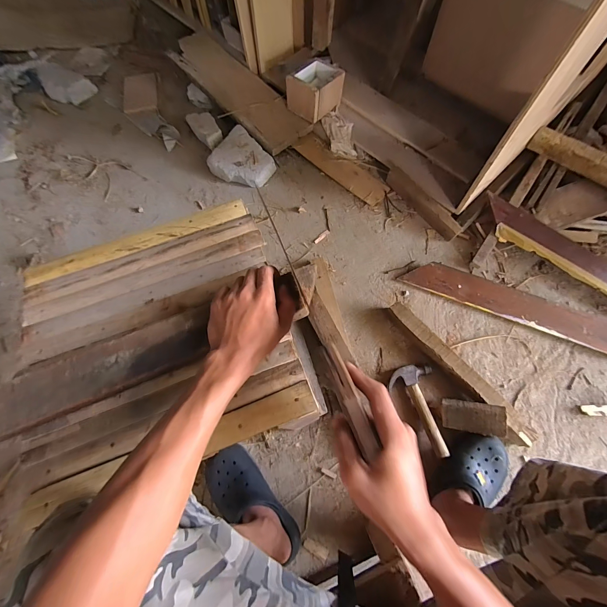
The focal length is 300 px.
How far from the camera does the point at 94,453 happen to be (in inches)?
15.00

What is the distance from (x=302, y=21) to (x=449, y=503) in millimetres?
1578

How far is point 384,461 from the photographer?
25.7 cm

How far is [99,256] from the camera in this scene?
493 millimetres

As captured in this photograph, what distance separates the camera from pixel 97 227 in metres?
1.022

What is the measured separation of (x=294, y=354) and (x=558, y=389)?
756mm

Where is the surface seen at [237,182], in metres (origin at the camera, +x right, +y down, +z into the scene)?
(-0.226, -0.413, 1.015)

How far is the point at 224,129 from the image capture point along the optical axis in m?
1.096

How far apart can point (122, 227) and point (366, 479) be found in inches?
43.04

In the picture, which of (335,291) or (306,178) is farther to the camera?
(306,178)

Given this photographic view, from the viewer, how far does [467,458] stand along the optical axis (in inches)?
25.79

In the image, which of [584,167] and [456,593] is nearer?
[456,593]

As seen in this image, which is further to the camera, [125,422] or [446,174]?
[446,174]

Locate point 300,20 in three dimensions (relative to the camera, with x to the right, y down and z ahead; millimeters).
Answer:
(-12, -1061, 1116)

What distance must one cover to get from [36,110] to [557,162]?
1960mm

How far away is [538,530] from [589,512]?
0.244ft

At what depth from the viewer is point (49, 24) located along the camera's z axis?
1.440 meters

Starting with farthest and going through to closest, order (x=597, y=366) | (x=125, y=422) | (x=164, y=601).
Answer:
(x=597, y=366) → (x=125, y=422) → (x=164, y=601)

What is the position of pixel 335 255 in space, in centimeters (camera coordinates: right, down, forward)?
(9.9, -14.9, 92.3)

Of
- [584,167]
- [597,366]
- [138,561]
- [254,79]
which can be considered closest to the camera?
[138,561]

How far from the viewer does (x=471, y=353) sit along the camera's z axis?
79.9 cm

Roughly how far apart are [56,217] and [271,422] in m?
1.153

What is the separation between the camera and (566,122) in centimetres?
92.7
